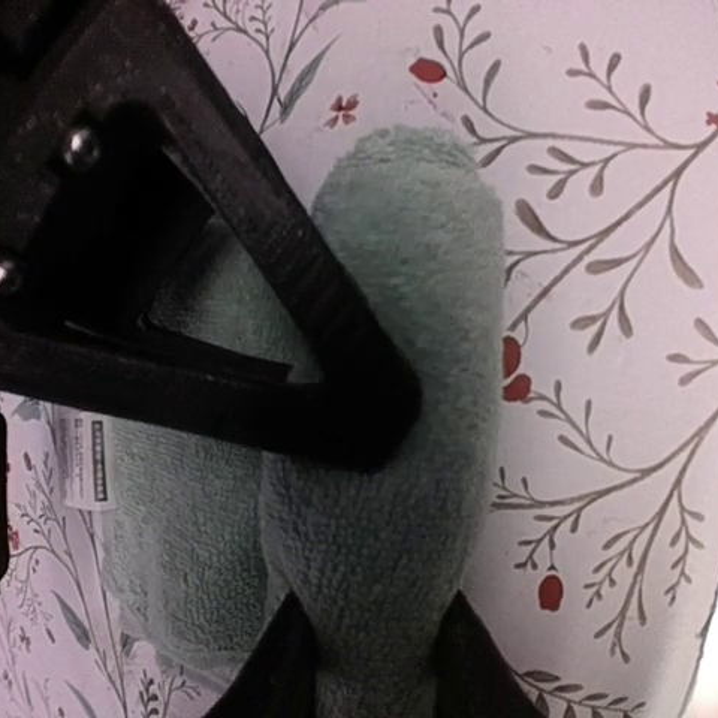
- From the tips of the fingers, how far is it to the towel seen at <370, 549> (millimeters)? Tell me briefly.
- Measured from the fingertips, the towel seen at <370, 549> is 29 millimetres away.
